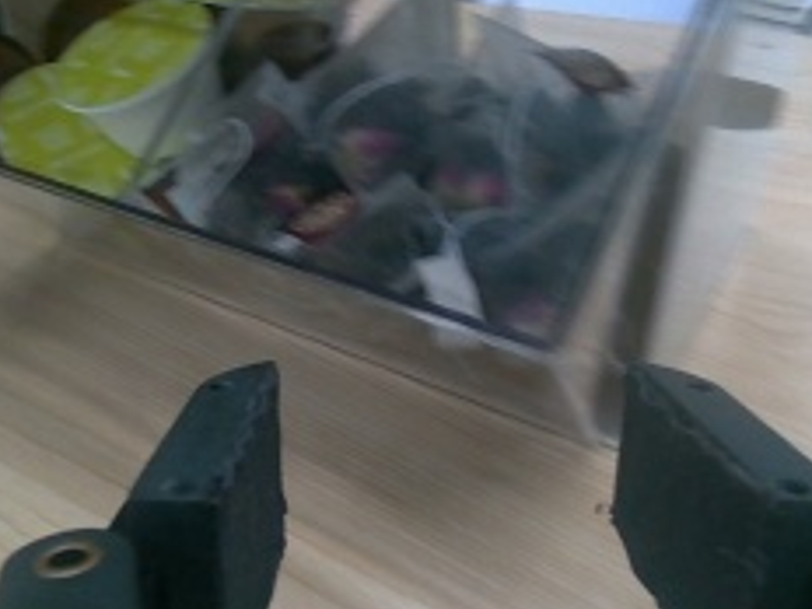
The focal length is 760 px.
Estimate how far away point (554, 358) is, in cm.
14.7
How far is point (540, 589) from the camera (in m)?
0.194
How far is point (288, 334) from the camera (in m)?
0.274
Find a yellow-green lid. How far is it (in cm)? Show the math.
Pixel: (138, 47)
Edge pixels: (60, 80), (207, 21)
Size in pixels = sqrt((207 - 60)^2 + (80 - 21)^2) = 158 px
True size ≈ 4.9 cm
Distance from the camera = focal length * true size / size in pixels = 760 * 4.9 / 158 = 23.6 cm
